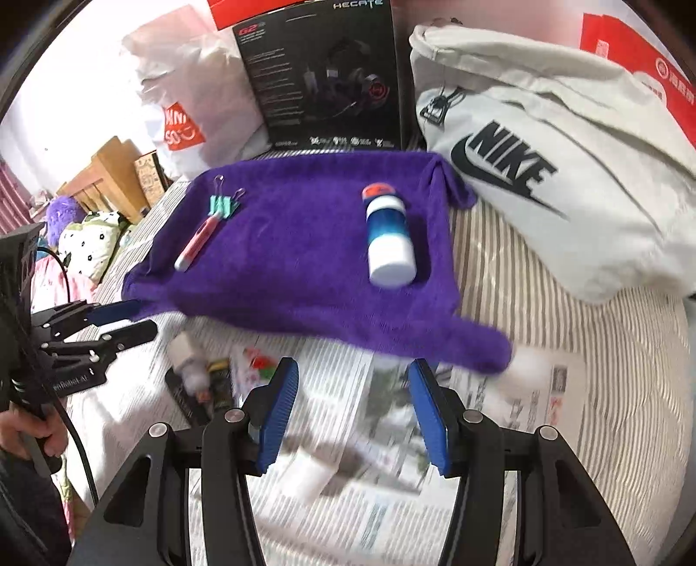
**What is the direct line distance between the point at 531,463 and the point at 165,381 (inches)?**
10.4 inches

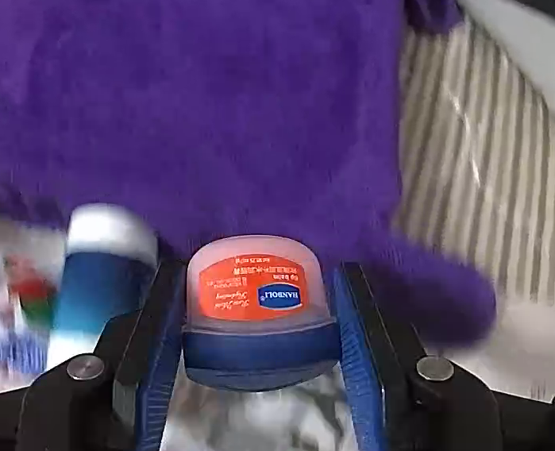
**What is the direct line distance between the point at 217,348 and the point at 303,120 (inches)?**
5.5 inches

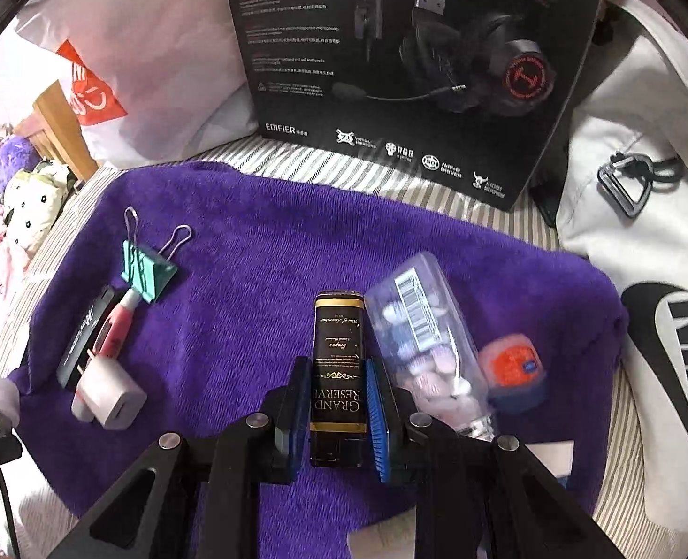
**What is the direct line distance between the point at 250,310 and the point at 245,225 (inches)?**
2.0 inches

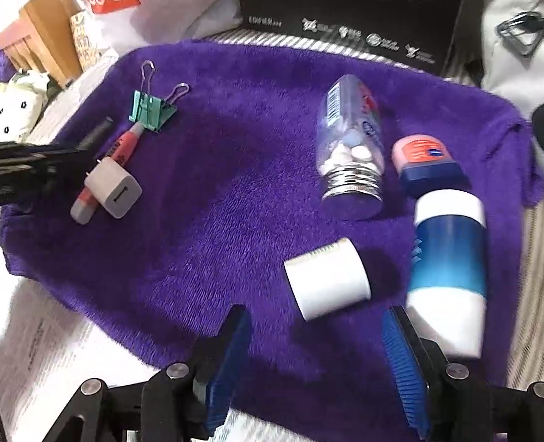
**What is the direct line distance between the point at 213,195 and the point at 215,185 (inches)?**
0.3 inches

